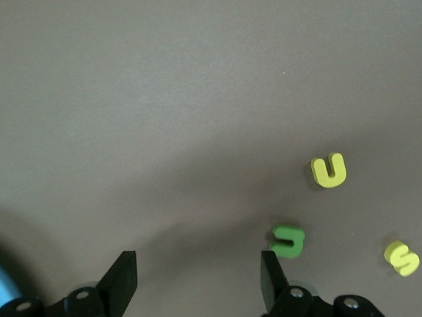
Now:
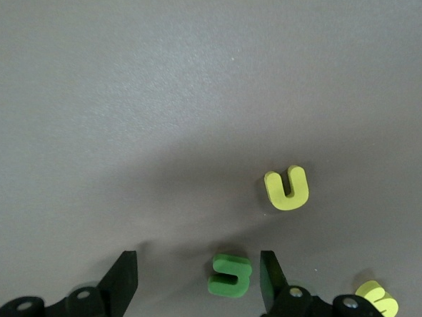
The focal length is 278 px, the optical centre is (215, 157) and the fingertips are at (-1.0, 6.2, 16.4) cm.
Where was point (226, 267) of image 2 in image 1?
[285, 234]
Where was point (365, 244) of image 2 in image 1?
[391, 212]
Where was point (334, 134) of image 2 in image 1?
[364, 126]
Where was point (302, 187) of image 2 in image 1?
[341, 169]
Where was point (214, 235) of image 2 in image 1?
[271, 210]
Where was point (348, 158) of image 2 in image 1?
[375, 145]
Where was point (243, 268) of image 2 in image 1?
[297, 234]
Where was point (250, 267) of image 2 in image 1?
[303, 233]
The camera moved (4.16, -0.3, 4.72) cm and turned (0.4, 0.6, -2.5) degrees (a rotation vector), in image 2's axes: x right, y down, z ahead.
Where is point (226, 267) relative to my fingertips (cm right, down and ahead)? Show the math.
In image 1: (285, 234)
Lens distortion: small
Without the rotation = (285, 234) rotated by (-0.4, -0.6, 2.5) degrees = (279, 239)
Parallax in x = 279 − 226 = 53 px
Pixels from centre = 279 − 215 = 64 px
Depth = (focal length × move right − pixels from centre × move ahead) / parallax = (278 × 4.16 − 64 × 4.72) / 53 = (1156.48 − 302.08) / 53 = 854.4 / 53 = 16.1 cm
Right of the camera = (x − centre x) × depth / focal length = (226 − 215) × 16.1 / 278 = 0.6 cm
Down from the camera = (y − centre y) × depth / focal length = (267 − 157) × 16.1 / 278 = 6.4 cm
Offset = (right, down, depth) − fingertips = (0.6, 6.4, 16.1) − (-1.0, 6.2, 16.4) = (1.6, 0.2, -0.3) cm
Between the fingers? yes
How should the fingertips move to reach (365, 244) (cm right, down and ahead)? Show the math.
In image 1: (391, 212)
Lens distortion: small
Without the rotation = (391, 212) rotated by (-0.4, -0.6, 2.5) degrees = (385, 221)
Parallax in y = 221 − 244 = -23 px
Pixels from centre = 221 − 157 = 64 px
Depth = (focal length × move down − pixels from centre × move ahead) / parallax = (278 × (-0.3) − 64 × 4.72) / (-23) = (-83.4 − 302.08) / (-23) = -385.48 / (-23) = 16.8 cm
Right of the camera = (x − centre x) × depth / focal length = (365 − 215) × 16.8 / 278 = 9.1 cm
Down from the camera = (y − centre y) × depth / focal length = (244 − 157) × 16.8 / 278 = 5.3 cm
Offset = (right, down, depth) − fingertips = (9.1, 5.3, 16.8) − (-1.0, 6.2, 16.4) = (10.1, -0.9, 0.4) cm
Between the fingers? no
